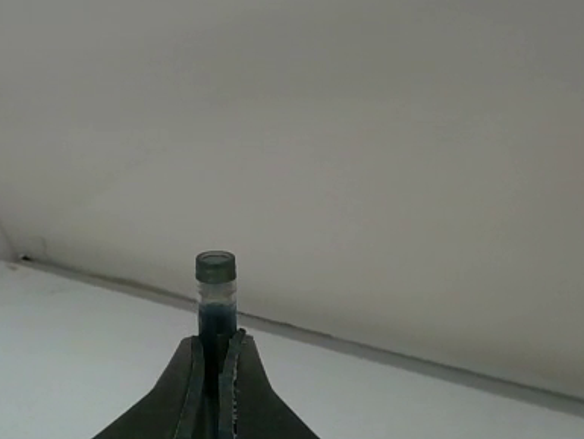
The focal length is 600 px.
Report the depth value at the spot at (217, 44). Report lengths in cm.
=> I'd say 47.0 cm.
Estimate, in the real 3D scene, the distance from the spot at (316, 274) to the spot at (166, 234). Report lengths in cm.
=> roughly 19.9 cm
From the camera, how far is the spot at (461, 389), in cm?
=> Looks like 47.4 cm.
